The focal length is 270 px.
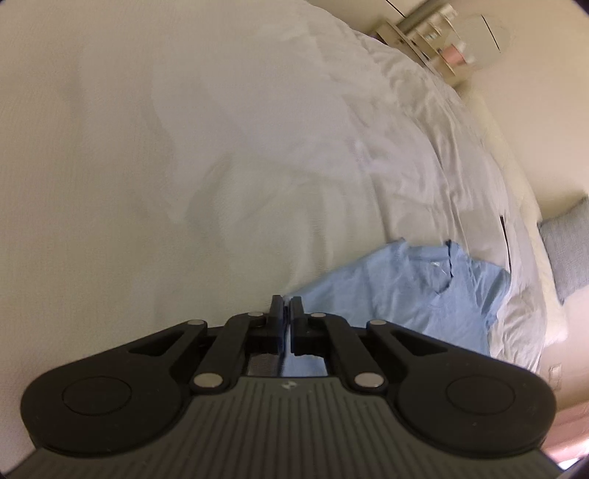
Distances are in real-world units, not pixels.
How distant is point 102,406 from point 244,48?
0.39 m

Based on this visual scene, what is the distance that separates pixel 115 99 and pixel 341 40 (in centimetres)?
63.3

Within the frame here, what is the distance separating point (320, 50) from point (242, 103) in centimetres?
32.5

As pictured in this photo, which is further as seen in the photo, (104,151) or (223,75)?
(223,75)

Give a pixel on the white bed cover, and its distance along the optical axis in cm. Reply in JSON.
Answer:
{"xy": [183, 147], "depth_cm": 19.9}

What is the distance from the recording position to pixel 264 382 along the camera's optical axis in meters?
0.06

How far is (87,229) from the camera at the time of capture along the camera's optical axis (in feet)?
0.44

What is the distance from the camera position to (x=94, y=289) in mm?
127

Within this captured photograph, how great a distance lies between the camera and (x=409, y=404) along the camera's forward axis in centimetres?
5.0

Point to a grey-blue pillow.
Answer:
[567, 251]

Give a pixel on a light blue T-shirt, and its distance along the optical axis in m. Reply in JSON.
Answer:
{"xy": [405, 287], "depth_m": 0.317}

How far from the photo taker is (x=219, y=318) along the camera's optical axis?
172 millimetres

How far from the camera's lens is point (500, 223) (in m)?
0.58

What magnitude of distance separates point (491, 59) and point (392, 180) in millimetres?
1753

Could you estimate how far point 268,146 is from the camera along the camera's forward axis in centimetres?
25.9

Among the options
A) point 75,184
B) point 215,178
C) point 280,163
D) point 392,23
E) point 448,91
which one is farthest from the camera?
point 392,23

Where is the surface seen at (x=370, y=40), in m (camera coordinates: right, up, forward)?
(0.265, 0.671, 0.720)

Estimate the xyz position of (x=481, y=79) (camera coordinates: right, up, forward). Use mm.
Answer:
(1131, 961, 1134)

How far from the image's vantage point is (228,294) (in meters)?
0.18

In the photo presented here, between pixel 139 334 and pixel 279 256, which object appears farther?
pixel 279 256
